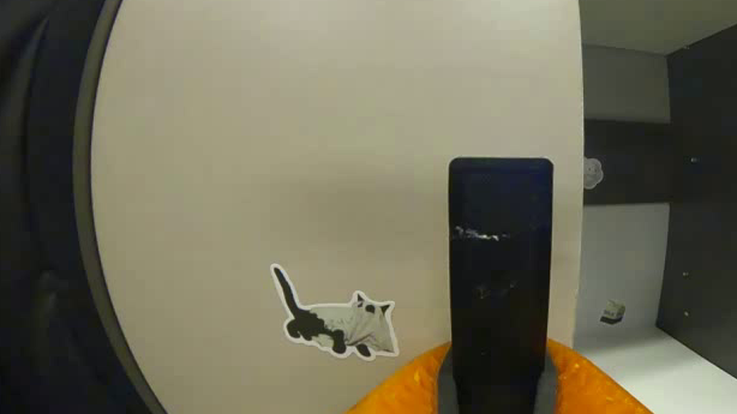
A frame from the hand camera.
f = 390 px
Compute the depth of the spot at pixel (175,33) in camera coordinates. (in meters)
The spot at pixel (175,33) is at a depth of 0.167 m.
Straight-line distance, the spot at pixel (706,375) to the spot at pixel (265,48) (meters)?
The real-world distance between the spot at pixel (706,375) and the spot at pixel (265,48) is approximately 0.522 m.
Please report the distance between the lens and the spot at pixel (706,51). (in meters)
The spot at pixel (706,51) is at a depth of 0.267 m.
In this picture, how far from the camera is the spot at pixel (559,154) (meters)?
The distance from the camera to the spot at pixel (559,154) is 0.131 m.
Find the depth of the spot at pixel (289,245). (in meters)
The camera sees the spot at pixel (289,245) at a depth of 0.164 m.
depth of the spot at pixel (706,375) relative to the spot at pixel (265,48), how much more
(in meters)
The depth of the spot at pixel (706,375) exceeds that of the spot at pixel (265,48) by 0.114 m.
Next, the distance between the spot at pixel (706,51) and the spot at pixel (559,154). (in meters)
Measured in 3D, the distance from the spot at pixel (706,51) to the spot at pixel (559,154) is 0.364 m.
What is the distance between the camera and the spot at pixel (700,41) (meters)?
The camera depth at the spot at pixel (700,41) is 0.273 m.
